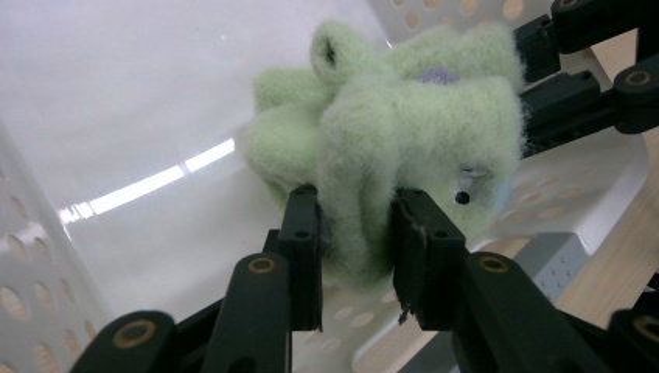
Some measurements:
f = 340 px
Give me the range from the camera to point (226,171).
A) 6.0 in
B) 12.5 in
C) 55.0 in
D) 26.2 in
A)
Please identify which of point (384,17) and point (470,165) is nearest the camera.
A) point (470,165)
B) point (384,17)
A)
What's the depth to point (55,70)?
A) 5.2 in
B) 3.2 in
A)
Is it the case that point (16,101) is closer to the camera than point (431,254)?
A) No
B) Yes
A)
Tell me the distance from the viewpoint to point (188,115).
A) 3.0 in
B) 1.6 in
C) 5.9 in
C)
